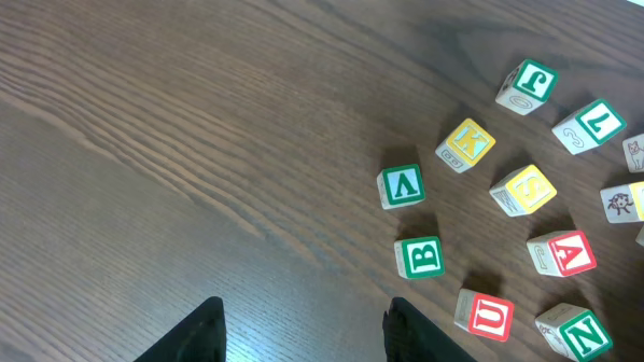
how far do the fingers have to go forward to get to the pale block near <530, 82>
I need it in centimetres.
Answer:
Around 23.0 cm forward.
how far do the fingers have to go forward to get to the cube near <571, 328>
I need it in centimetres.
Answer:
Around 11.9 cm forward.
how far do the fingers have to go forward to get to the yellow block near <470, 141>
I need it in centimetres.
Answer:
Around 20.4 cm forward.
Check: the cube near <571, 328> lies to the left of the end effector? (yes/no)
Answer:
No
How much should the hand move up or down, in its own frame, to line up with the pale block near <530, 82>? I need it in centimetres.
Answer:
You'd move 2.9 cm up.
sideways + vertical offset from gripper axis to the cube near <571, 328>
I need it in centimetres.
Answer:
It's 20.2 cm right and 13.2 cm down in the gripper's frame.
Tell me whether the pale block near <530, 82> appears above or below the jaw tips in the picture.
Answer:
The pale block near <530, 82> appears above the jaw tips in the picture.
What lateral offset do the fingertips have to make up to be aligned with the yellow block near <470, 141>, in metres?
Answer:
Approximately 0.137 m right.
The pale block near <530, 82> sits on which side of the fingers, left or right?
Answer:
Right!
